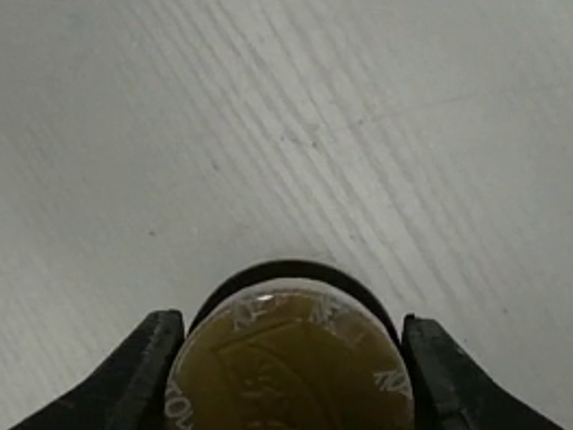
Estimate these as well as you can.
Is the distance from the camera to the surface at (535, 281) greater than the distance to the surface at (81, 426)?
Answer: Yes.
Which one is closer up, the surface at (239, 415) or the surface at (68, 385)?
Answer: surface at (239, 415)
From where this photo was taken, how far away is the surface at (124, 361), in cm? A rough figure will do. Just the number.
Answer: 12
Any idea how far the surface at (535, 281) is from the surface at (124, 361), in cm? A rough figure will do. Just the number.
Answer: 16
